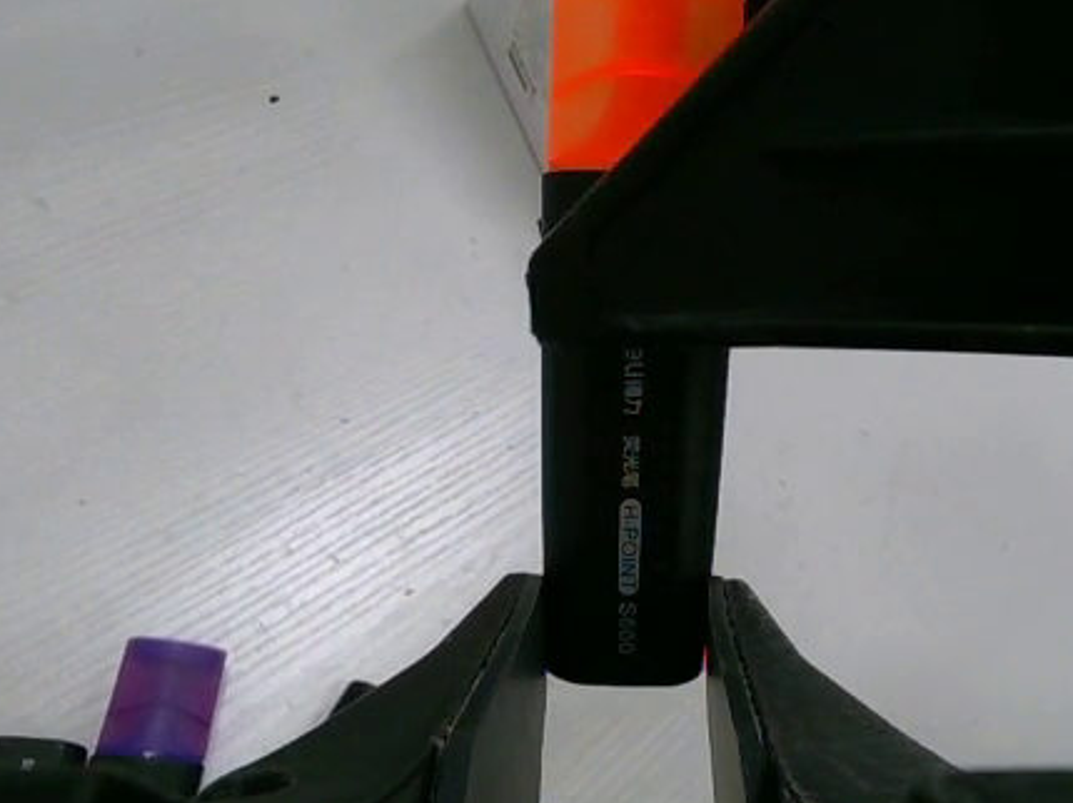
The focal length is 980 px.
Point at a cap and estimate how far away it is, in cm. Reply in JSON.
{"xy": [168, 682], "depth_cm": 26.0}
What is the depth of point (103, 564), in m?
0.281
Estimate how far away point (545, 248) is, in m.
0.120
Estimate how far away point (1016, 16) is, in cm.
10.4
